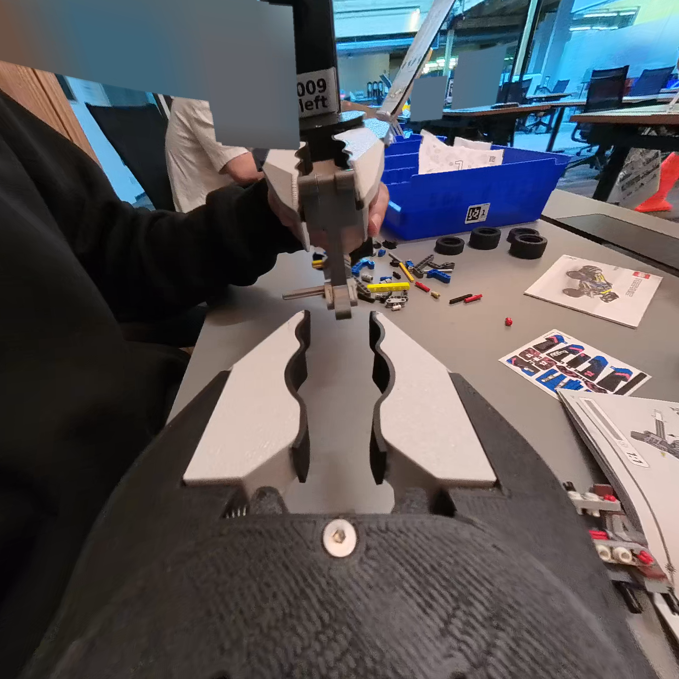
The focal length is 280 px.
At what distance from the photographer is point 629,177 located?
1937mm

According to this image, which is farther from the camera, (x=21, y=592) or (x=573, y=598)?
(x=21, y=592)

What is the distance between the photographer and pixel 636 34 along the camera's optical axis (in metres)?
3.833

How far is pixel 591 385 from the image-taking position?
0.233m

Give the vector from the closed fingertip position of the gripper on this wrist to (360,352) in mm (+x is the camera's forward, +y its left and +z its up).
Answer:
(131, -21, -27)

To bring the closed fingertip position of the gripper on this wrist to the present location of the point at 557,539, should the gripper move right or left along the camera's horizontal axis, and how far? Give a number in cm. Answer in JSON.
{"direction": "right", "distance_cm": 4.1}

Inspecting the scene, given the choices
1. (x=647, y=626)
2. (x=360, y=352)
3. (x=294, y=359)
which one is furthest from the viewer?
(x=360, y=352)

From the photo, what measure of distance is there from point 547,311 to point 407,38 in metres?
6.873

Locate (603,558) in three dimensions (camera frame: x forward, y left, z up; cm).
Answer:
(12.9, -12.0, -9.9)

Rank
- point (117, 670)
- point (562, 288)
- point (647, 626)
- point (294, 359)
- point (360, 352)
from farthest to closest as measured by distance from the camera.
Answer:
1. point (562, 288)
2. point (360, 352)
3. point (647, 626)
4. point (294, 359)
5. point (117, 670)

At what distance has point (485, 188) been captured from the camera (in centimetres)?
46.2

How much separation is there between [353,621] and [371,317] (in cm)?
10.1

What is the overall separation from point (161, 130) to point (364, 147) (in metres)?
1.573

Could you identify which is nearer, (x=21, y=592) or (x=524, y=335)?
(x=21, y=592)

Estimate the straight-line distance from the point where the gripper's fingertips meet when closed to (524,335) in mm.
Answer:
229

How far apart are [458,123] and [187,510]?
3.965 m

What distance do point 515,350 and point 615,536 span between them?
0.526 ft

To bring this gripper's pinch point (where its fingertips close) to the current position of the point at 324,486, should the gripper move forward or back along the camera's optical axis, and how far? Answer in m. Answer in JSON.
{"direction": "forward", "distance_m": 0.032}

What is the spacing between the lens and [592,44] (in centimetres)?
416.7

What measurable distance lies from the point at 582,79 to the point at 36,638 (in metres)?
6.940

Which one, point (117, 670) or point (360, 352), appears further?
point (360, 352)

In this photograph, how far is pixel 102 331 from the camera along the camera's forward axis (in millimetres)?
207

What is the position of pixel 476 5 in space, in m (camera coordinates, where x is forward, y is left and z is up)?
(4.543, -2.180, 5.332)

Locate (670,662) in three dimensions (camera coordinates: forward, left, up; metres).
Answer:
(0.120, -0.139, -0.136)

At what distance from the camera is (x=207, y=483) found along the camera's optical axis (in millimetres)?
62

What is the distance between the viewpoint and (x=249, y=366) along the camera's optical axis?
9.5cm

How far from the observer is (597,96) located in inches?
120.07
